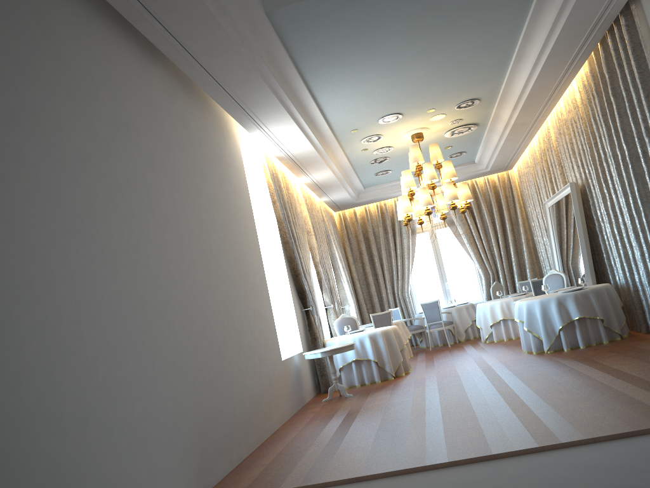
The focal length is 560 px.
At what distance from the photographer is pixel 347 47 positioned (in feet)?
22.2

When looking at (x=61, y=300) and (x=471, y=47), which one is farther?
(x=471, y=47)

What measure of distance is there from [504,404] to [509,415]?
1.74 feet

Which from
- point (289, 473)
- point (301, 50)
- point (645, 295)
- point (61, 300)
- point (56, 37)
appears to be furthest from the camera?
point (645, 295)

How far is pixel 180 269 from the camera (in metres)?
5.27

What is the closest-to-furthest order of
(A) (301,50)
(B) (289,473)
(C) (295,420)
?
(B) (289,473), (A) (301,50), (C) (295,420)

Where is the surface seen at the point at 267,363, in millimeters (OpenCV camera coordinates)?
(-739, 1540, 7246)

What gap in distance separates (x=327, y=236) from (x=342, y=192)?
4.23ft

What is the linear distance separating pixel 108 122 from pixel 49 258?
5.10ft

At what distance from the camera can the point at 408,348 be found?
12427 millimetres

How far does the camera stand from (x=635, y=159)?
298 inches

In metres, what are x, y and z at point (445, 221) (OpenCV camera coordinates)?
(3.33, -0.62, 15.49)

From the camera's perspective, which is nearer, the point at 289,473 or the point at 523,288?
the point at 289,473

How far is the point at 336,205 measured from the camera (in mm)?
14954

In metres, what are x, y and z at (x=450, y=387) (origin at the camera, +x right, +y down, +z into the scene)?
(1.64, 1.88, 7.37)

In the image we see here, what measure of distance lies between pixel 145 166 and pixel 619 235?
282 inches

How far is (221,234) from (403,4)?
10.7 feet

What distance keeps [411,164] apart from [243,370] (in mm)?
6057

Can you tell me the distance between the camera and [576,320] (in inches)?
333

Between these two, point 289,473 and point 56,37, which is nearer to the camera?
point 56,37

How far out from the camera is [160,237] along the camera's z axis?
197 inches

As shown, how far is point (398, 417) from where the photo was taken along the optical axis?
20.3 ft

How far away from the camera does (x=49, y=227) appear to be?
3.50m
